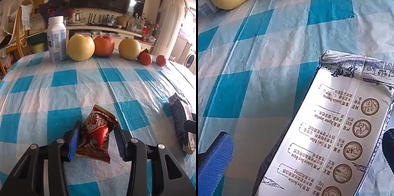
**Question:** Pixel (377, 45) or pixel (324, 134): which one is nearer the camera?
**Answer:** pixel (324, 134)

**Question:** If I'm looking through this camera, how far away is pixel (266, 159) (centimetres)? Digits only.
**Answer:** 11.9

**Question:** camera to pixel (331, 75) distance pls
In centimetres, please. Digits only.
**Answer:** 13.0

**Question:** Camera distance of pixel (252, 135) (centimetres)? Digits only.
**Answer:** 16.7

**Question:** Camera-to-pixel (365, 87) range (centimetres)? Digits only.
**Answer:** 11.8

